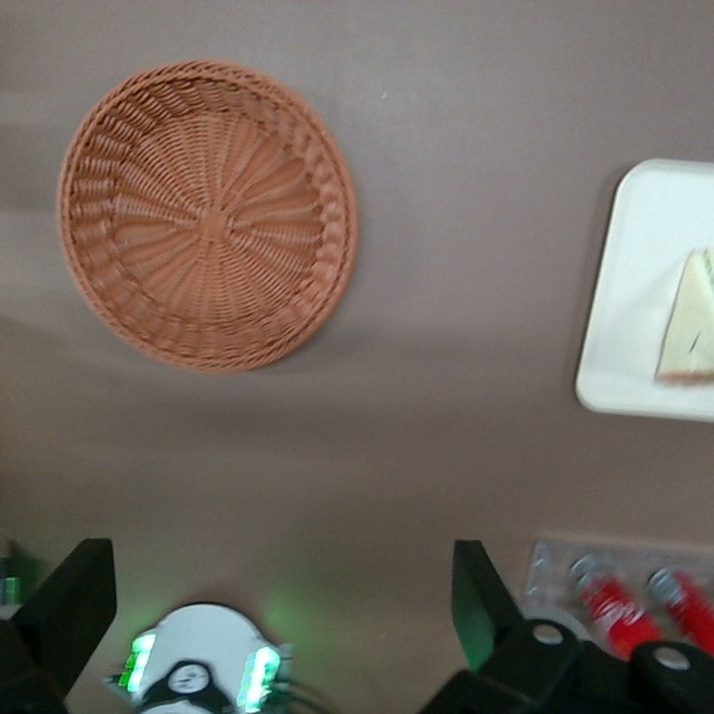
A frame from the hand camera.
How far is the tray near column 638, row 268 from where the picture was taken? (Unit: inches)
23.8 in

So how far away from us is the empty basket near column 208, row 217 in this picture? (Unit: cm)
59.5 cm

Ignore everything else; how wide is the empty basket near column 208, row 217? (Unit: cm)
29.3 cm

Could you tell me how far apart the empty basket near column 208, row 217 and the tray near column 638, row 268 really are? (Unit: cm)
45.4 cm

